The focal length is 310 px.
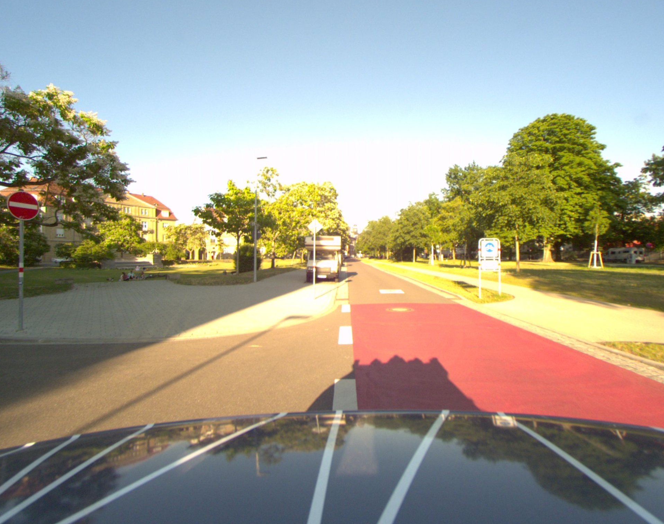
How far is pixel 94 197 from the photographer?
15.7m

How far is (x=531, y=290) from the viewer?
1364 centimetres

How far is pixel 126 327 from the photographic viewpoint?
7.66 metres

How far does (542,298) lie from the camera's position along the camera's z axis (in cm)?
1131

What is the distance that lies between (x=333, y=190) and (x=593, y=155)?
124 ft

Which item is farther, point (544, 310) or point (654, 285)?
point (654, 285)

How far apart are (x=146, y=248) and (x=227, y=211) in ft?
224

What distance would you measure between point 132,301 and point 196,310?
10.0 ft

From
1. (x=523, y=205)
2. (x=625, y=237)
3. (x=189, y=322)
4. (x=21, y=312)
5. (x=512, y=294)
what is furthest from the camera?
(x=625, y=237)

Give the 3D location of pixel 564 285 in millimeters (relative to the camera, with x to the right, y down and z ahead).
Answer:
(10219, 1020, 13587)

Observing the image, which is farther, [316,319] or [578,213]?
[578,213]

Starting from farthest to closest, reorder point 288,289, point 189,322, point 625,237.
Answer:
point 625,237, point 288,289, point 189,322

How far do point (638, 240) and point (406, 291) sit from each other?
69182 millimetres

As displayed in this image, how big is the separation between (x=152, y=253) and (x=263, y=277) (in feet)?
212

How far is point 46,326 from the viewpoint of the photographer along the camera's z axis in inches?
305

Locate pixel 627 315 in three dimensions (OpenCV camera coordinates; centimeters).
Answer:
(777, 140, 809)

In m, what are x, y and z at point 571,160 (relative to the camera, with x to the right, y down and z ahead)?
(27.52, -11.64, 35.00)

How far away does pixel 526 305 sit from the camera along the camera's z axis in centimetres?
1024

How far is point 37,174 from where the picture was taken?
50.3 feet

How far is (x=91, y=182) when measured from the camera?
13.6 m

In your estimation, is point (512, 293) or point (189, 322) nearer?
point (189, 322)

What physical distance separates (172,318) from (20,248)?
58.9 metres

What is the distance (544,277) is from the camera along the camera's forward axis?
1706cm
